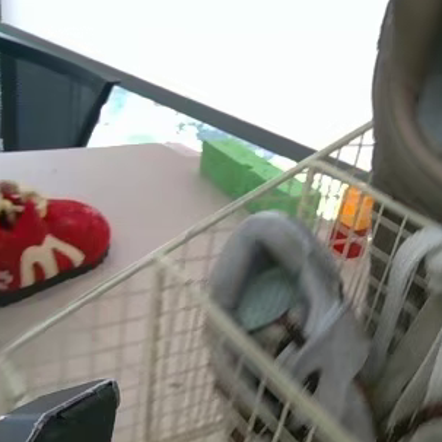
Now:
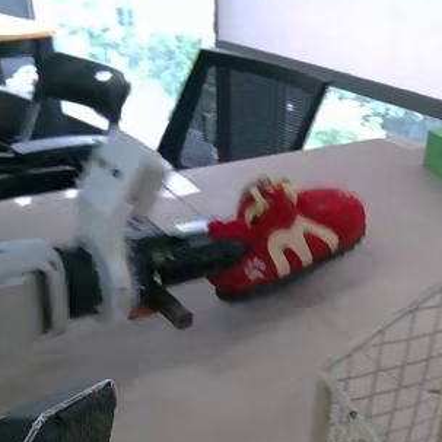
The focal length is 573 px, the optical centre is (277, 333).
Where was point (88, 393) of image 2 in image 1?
on the gripper
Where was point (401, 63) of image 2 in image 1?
[189, 73]
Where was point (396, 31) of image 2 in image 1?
[183, 41]
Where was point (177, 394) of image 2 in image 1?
out of view
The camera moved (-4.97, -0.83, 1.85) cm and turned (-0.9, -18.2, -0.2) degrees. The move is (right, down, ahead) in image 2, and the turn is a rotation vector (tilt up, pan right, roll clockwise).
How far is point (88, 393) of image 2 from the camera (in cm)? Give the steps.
In image 1: it moves with the camera, so can't triangulate
Estimated depth ≈ 9.3 cm
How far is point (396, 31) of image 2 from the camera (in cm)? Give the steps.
In image 1: (183, 41)
Lens distortion: too large to triangulate
Estimated depth ≈ 97.1 cm
